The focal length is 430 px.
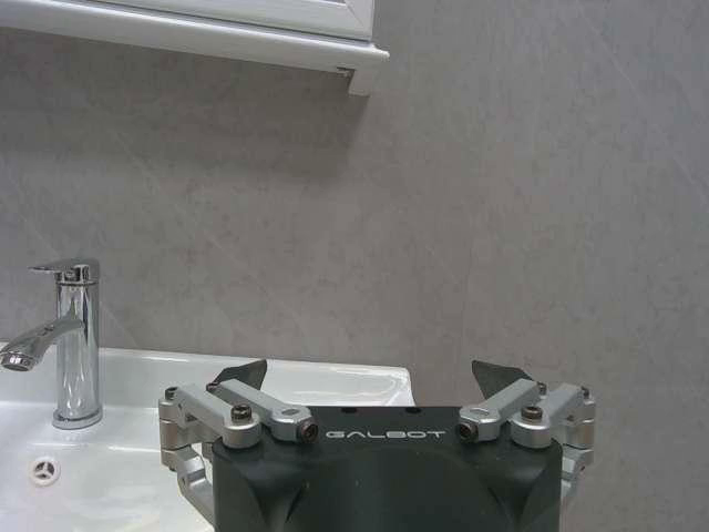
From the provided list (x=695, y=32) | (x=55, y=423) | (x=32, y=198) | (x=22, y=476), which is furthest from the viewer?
(x=695, y=32)

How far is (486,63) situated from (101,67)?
499 millimetres

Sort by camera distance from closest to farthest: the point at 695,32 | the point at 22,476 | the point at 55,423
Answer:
the point at 22,476, the point at 55,423, the point at 695,32

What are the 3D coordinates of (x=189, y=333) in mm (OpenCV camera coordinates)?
(-210, 85, 572)

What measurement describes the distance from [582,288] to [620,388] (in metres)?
0.169

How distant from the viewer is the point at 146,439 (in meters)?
0.481

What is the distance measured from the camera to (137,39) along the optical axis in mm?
475

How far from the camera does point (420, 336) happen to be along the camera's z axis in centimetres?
60.9

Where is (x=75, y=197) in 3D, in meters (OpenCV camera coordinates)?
(-0.344, -0.090, 0.542)

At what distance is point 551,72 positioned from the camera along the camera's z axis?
23.39 inches

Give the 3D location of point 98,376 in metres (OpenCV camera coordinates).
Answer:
(-0.293, 0.126, 0.502)

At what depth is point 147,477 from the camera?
45.7 centimetres

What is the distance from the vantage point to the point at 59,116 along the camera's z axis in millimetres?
532

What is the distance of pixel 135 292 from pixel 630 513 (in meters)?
0.809

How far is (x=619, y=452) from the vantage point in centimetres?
65.6

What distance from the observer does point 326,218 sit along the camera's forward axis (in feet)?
1.898

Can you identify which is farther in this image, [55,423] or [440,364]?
[440,364]

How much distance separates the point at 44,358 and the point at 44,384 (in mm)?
31

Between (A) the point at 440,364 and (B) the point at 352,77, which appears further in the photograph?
(A) the point at 440,364

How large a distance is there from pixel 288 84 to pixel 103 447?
479mm

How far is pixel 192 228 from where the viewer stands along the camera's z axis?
56.0 cm

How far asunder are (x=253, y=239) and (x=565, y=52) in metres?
0.503

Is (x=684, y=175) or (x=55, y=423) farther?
(x=684, y=175)
